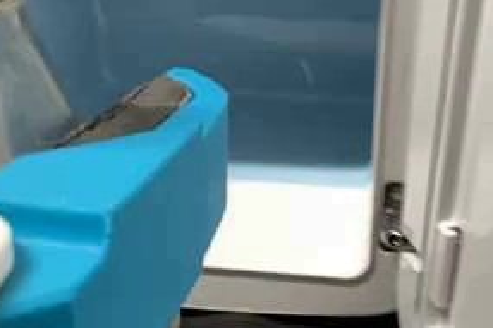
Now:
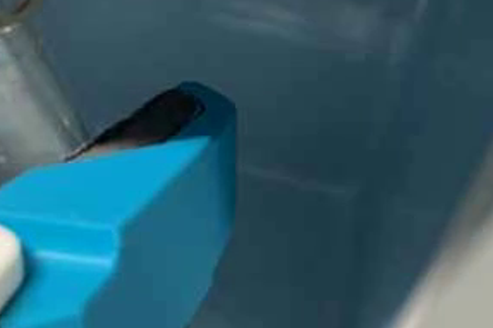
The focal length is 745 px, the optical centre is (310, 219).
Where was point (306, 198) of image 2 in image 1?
[346, 105]
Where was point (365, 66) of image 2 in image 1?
[363, 5]
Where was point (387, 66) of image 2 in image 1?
[376, 1]
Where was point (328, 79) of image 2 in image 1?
[344, 20]
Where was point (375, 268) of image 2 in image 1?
hidden
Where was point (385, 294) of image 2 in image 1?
hidden
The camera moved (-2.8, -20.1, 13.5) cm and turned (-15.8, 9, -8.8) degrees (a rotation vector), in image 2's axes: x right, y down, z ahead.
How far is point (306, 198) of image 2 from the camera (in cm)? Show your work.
Same point in image 1: (346, 105)
Lens distortion: small
Without the rotation = (346, 105) rotated by (15.8, -9, 8.8) degrees = (262, -122)
Parallax in y = -122 - 198 = -320 px
Pixels from centre = -122 - 219 = -341 px
Depth = (focal length * move down - pixels from centre * move ahead) / parallax = (745 * (-20.1) - (-341) * 13.5) / (-320) = (-14974.5 - (-4603.5)) / (-320) = -10371 / (-320) = 32.4 cm
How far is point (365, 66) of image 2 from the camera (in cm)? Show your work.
Same point in image 1: (363, 5)
Lens distortion: small
Without the rotation = (363, 5) rotated by (15.8, -9, 8.8) degrees = (298, -239)
Parallax in y = -239 - 66 = -305 px
Pixels from centre = -239 - 219 = -458 px
Depth = (focal length * move down - pixels from centre * move ahead) / parallax = (745 * (-20.1) - (-458) * 13.5) / (-305) = (-14974.5 - (-6183)) / (-305) = -8791.5 / (-305) = 28.8 cm
